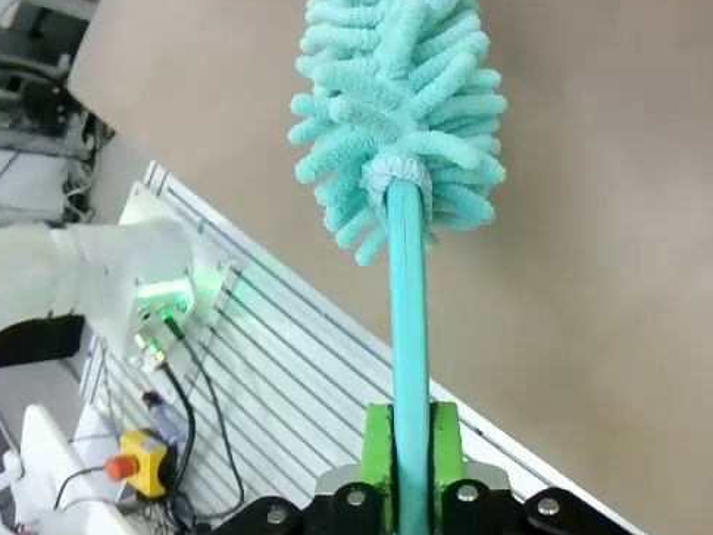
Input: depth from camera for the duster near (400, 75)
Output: Roughly 6.1 in
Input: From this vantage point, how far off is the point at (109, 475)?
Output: Roughly 26.5 in
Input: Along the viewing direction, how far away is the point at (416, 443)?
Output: Roughly 4.8 in
